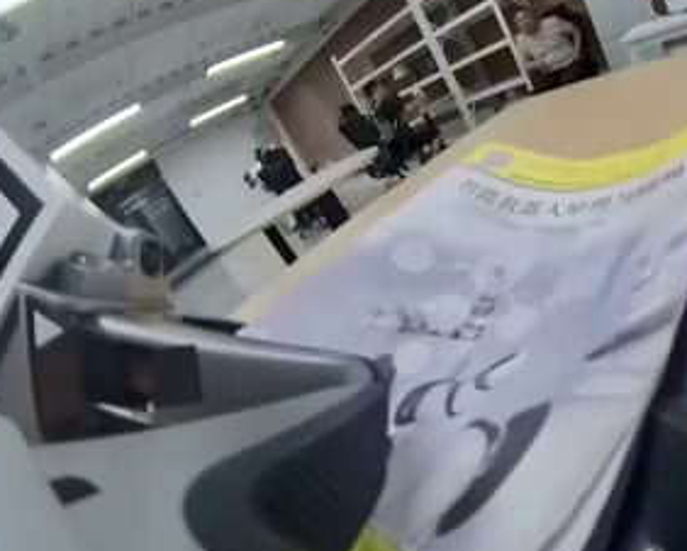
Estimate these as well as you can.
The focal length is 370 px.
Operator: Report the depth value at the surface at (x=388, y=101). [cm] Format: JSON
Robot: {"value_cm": 349.9}
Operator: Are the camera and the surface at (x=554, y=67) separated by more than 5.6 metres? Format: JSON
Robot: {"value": false}
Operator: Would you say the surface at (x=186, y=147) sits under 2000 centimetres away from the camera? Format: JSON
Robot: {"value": true}
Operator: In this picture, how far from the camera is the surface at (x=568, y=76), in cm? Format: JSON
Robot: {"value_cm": 241.1}
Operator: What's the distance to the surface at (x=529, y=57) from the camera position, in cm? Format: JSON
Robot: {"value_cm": 257.3}
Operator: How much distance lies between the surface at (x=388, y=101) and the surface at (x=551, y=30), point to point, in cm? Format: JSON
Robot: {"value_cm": 175.1}
